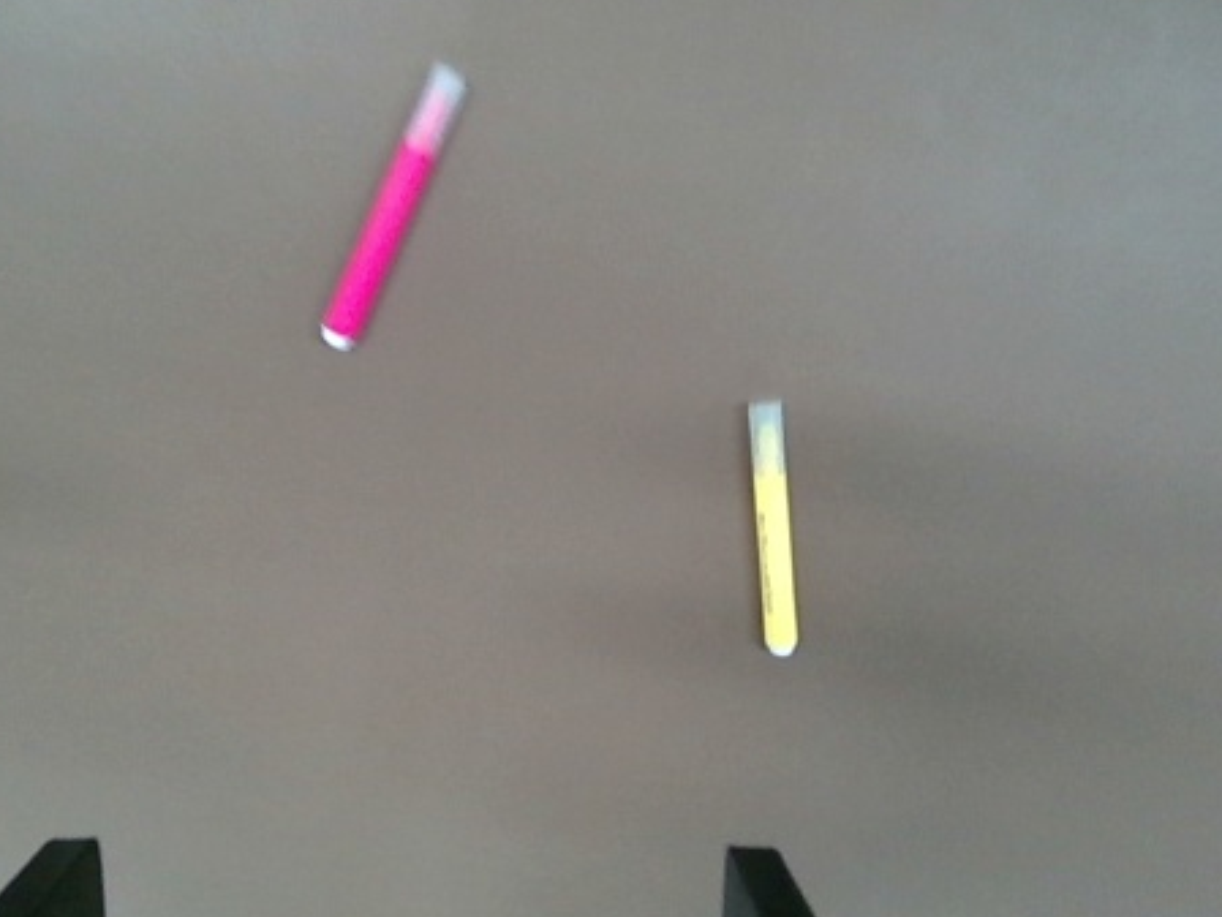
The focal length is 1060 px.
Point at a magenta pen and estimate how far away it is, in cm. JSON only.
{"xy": [442, 99], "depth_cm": 46.9}
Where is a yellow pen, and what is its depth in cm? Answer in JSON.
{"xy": [763, 414], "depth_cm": 51.0}
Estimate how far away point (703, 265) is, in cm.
49.3
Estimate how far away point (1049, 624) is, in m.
0.544
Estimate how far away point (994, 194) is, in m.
0.482
